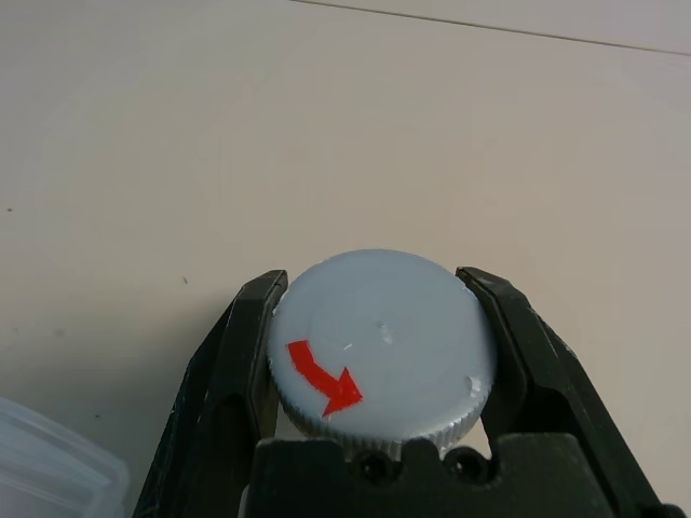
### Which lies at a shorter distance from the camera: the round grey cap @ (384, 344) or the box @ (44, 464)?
The round grey cap is nearer the lens.

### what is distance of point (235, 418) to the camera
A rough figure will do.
82 millimetres.

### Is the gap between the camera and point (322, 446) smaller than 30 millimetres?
No

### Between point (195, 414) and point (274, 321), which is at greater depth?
The farther one is point (274, 321).

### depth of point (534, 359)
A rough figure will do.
Point (534, 359) sits about 83 millimetres away.

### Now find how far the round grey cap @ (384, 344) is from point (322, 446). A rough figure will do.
Roughly 31 millimetres.

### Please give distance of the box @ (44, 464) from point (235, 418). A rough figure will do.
~78 millimetres

